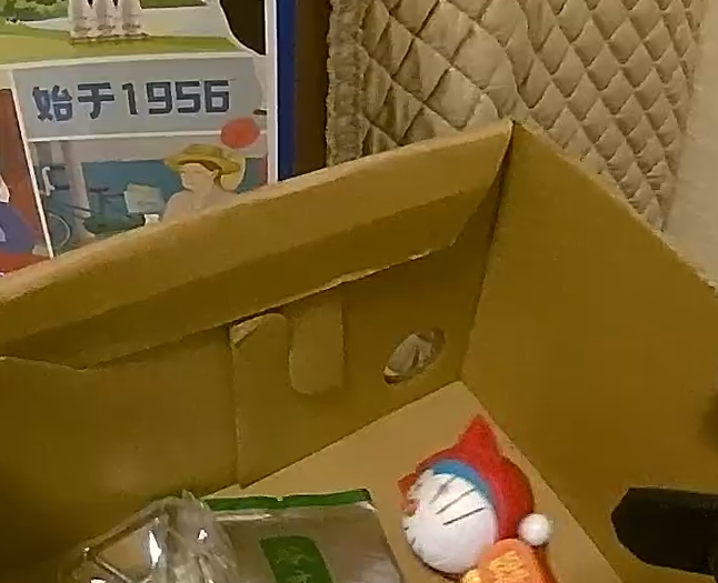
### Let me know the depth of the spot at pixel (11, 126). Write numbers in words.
twelve inches

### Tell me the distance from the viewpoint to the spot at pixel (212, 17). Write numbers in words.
eleven inches

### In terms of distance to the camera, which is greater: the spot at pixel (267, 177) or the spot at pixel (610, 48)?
the spot at pixel (610, 48)

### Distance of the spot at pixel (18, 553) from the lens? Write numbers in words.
ten inches

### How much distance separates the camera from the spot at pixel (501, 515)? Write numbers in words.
ten inches

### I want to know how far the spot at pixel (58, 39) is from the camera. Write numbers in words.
eleven inches

